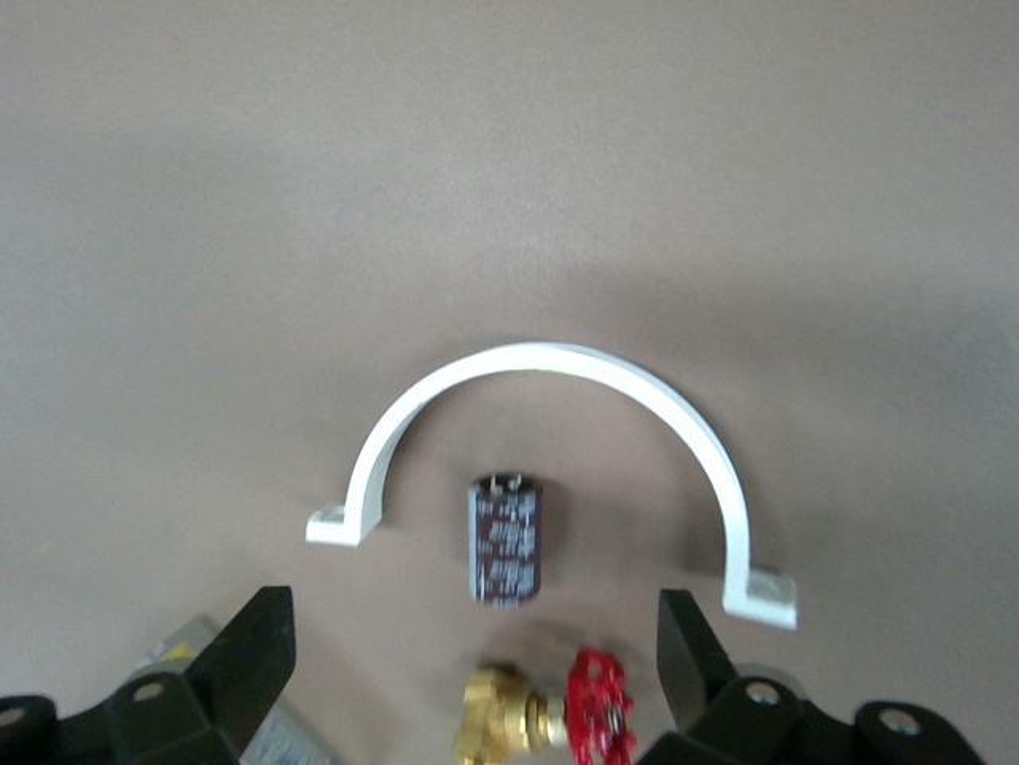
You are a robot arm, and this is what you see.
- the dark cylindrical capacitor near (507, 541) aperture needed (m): 0.027
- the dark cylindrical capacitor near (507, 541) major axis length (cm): 5.3
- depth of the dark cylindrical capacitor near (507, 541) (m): 0.239
